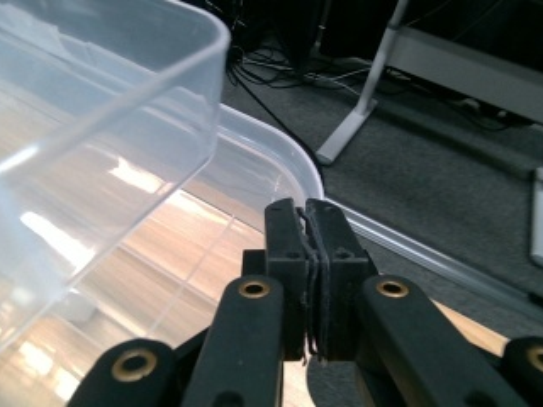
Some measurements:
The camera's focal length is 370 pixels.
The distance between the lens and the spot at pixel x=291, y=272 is 8cm.
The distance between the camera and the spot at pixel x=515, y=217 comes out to 128cm.
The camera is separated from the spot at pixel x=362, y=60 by 172cm.
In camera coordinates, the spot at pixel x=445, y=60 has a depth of 124cm.
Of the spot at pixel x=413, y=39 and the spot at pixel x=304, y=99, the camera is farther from the spot at pixel x=304, y=99.
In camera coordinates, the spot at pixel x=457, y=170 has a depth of 141cm.
